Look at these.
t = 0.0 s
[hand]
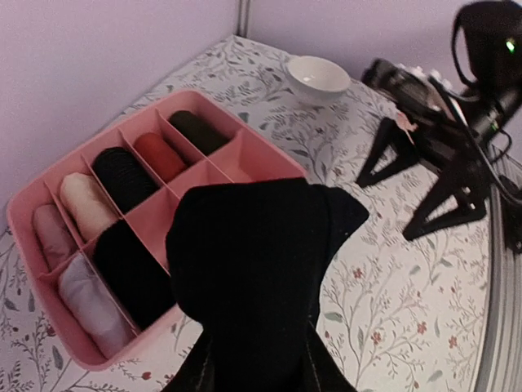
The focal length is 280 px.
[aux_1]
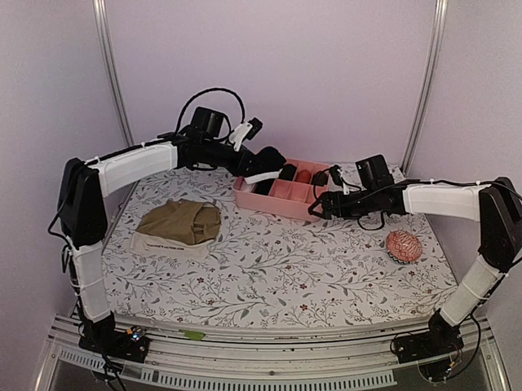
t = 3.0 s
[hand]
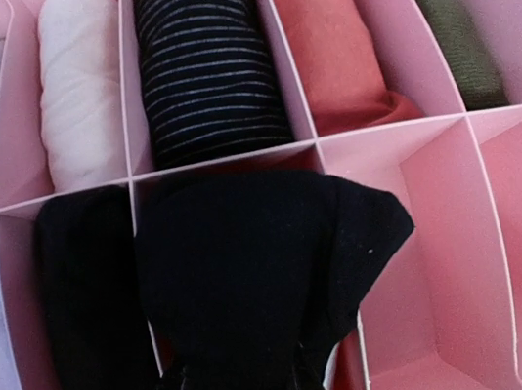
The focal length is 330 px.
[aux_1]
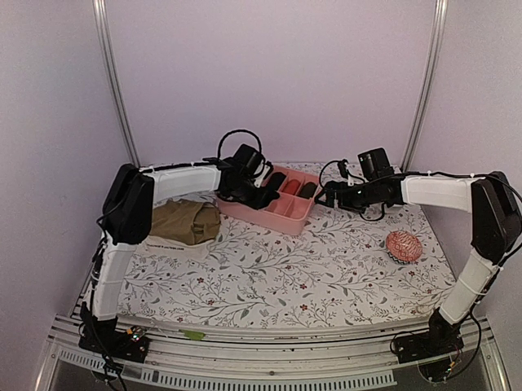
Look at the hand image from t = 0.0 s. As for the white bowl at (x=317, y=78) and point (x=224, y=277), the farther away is the white bowl at (x=317, y=78).
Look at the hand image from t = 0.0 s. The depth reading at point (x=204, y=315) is 0.074m.
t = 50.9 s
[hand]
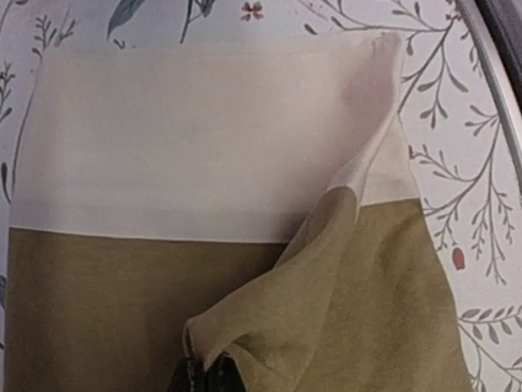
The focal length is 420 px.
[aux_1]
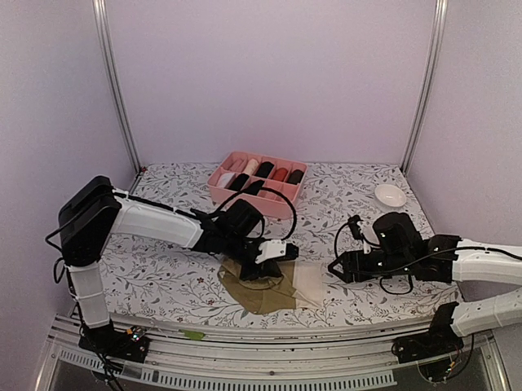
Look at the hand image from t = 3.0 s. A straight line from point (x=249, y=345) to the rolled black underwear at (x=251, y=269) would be 0.017m long.
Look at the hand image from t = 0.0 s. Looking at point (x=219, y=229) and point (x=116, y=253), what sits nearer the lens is point (x=219, y=229).
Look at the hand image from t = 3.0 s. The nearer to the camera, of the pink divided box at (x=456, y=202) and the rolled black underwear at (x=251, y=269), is the rolled black underwear.
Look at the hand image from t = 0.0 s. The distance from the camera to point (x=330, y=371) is 0.061m.
